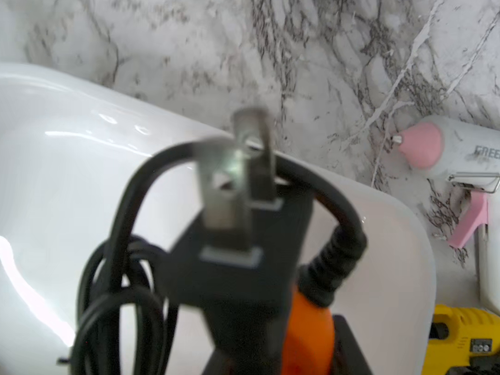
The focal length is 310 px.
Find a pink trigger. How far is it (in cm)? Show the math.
Location: (475, 217)
Edge pixels: (459, 248), (486, 193)
Size in pixels = √((486 − 459)² + (248 − 193)²) = 61 px
Actual size ≈ 4.6 cm
Distance from the camera = focal length × actual size / size in pixels = 310 × 4.6 / 61 = 23.4 cm
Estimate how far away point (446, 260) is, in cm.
25.9
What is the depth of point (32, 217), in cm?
15.8
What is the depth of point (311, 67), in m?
0.21
